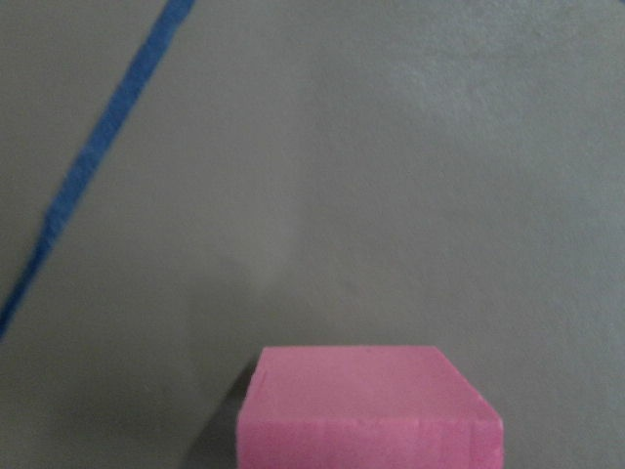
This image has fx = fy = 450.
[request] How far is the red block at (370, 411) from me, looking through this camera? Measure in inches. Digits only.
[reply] 4.5
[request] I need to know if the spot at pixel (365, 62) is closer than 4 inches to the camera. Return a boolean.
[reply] false
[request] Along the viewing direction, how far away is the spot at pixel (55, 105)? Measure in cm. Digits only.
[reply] 20.5
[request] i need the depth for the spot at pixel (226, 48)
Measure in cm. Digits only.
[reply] 19.9
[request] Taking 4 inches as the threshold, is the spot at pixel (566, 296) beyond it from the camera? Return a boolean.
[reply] true
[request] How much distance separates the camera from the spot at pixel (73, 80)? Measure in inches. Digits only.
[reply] 8.0
